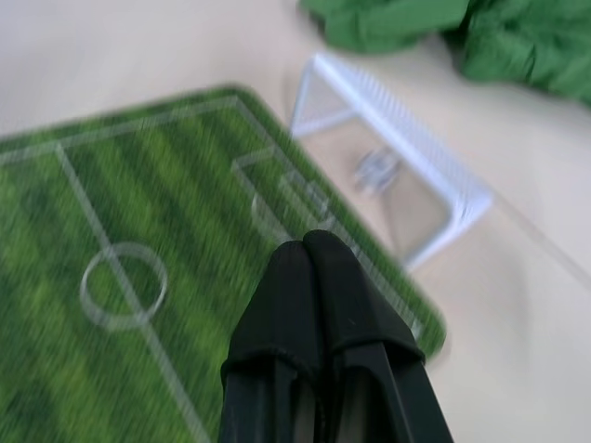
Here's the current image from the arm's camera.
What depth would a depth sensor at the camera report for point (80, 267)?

16.4 cm

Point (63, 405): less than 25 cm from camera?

Yes

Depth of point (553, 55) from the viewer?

31.9 cm

